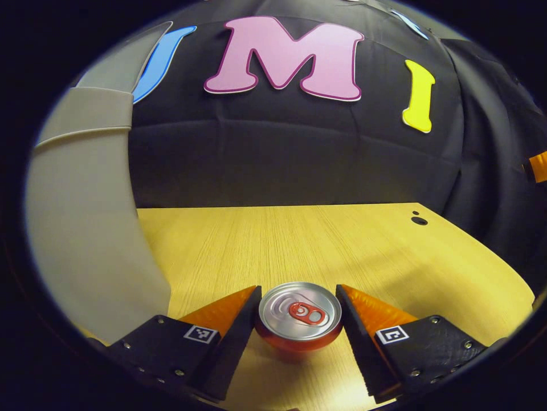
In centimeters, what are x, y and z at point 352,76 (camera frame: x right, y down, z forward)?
(17.3, -35.5, 30.0)

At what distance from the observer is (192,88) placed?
0.303 metres

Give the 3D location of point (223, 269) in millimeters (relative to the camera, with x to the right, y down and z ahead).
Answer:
(-87, 119, 280)

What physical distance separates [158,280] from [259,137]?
1.224ft

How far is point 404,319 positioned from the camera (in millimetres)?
67

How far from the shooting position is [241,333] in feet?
0.278

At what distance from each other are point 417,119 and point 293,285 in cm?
59.9

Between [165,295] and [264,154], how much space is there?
0.382 m

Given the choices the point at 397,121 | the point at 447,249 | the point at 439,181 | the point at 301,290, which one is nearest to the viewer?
the point at 301,290

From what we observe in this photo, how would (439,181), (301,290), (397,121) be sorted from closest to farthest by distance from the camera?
(301,290) → (397,121) → (439,181)

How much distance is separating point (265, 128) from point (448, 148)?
658mm

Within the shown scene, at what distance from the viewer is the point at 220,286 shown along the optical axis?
244 millimetres

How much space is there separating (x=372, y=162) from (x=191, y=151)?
48.3 cm

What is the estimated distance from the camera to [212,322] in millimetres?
86

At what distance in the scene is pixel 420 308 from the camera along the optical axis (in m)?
0.165

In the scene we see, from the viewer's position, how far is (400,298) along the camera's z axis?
0.643ft

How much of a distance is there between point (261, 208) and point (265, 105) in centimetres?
30.2

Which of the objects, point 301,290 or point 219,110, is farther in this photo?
point 219,110

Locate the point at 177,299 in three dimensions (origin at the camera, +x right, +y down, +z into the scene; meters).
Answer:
(-0.147, 0.152, 0.209)

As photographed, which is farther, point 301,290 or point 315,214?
point 315,214

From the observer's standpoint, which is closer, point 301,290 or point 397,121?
point 301,290

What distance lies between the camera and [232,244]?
350mm

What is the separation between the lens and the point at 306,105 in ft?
1.154
